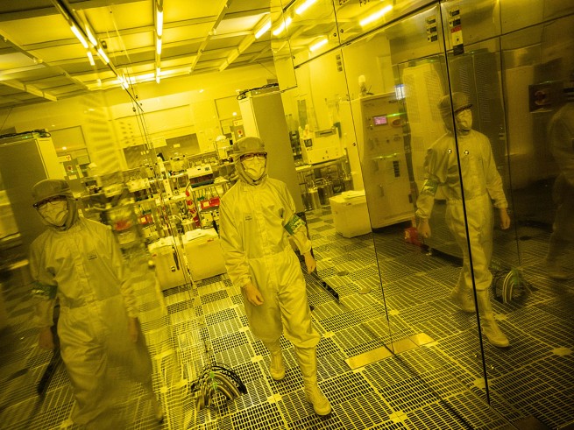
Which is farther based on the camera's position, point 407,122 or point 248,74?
point 248,74

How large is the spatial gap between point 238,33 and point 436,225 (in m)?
6.32

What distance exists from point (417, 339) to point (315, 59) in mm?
2485

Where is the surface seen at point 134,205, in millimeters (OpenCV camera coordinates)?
(-679, -43, 1592)

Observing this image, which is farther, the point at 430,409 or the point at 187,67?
the point at 187,67

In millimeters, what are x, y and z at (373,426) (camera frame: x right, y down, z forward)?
(505, 1230, 2112)

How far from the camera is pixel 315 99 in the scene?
384cm

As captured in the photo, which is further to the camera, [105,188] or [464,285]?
[464,285]

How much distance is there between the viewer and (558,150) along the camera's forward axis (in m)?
1.69

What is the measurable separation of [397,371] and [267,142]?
3168 millimetres

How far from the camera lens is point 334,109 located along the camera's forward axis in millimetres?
4027

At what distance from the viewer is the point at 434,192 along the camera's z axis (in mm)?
2111

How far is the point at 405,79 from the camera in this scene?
2.06 m

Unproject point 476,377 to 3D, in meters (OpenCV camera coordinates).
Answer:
(1.16, 1.00, 2.23)

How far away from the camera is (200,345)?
11.1ft

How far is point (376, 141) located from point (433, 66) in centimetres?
88

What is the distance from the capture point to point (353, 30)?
247cm

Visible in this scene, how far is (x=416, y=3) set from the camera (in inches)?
72.5

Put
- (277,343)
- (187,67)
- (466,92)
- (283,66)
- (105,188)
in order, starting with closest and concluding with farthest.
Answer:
1. (105,188)
2. (466,92)
3. (277,343)
4. (283,66)
5. (187,67)

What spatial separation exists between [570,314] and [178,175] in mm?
5204

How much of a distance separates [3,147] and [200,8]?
5.37m

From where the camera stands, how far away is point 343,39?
8.68ft

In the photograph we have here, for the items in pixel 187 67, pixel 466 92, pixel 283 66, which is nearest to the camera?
pixel 466 92
